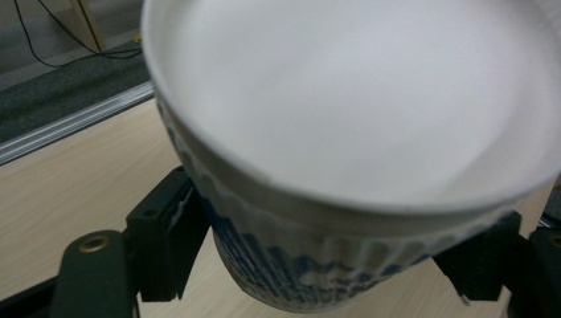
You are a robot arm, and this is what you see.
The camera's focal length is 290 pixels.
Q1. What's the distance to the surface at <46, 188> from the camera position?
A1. approx. 384 mm

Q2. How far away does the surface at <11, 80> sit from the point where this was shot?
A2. approx. 1285 mm

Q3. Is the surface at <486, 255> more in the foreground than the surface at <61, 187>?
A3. yes

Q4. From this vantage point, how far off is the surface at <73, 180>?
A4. approx. 396 mm

